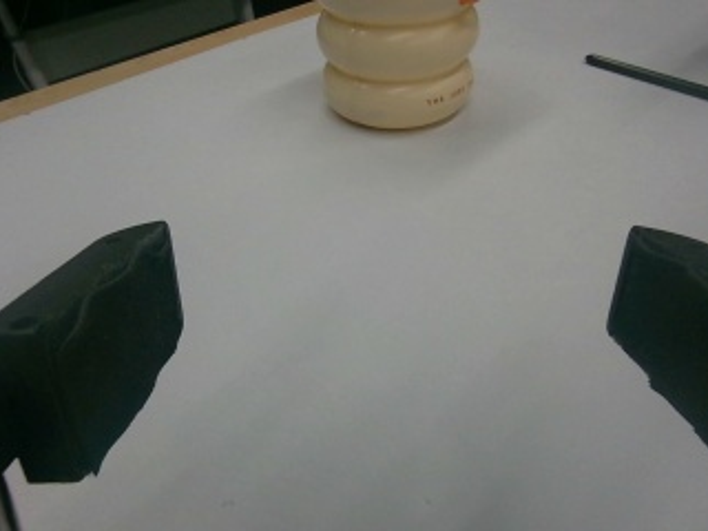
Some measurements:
What's the extra depth of the paintbrush at pixel (700,91) beyond point (302,180) in centimeters? A rough figure will do. Write numbers in words.
Answer:
five centimetres
What's the extra depth of point (233,34) beyond the cream holder at pixel (399,67) in centimeters? A rough figure will do. Write numbers in words.
Answer:
twenty-four centimetres
What's the extra depth of point (21,277) beyond point (629,456) in centimeters? A rough figure will do. Write numbers in words.
Answer:
eight centimetres
What's the extra depth of point (96,100) beyond point (518,200) in centimeters? A rough figure will do. Write numbers in words.
Answer:
thirteen centimetres
Determine whether point (16,164) is located at a distance greater than 20 centimetres from the camera. Write 1 for yes and 0 for no.
Answer:
1
